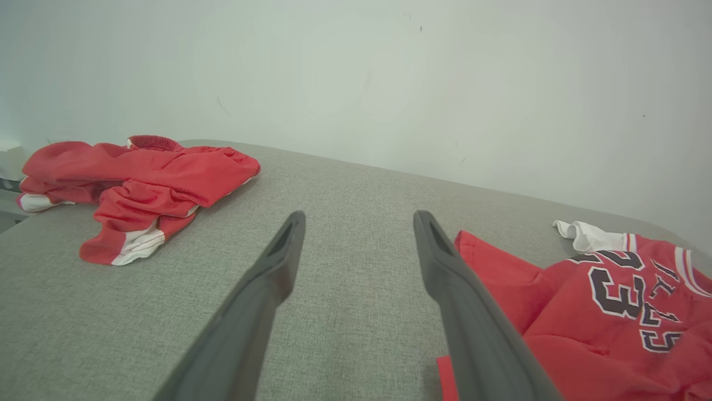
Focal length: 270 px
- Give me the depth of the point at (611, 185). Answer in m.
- Depth: 0.671 m.
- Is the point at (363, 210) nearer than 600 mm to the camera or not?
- Yes
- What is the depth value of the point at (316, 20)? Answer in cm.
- Around 51.8 cm.
